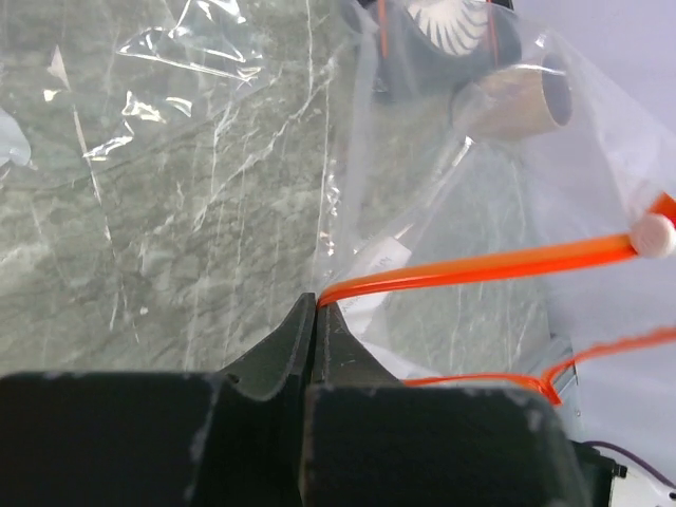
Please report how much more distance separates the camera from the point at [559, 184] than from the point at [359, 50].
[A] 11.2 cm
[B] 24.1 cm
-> [B] 24.1 cm
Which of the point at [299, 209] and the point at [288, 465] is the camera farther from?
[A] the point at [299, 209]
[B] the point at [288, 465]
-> [A] the point at [299, 209]
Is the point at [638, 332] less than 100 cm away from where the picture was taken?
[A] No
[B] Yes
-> [B] Yes
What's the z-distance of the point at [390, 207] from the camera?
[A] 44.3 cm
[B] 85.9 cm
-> [A] 44.3 cm
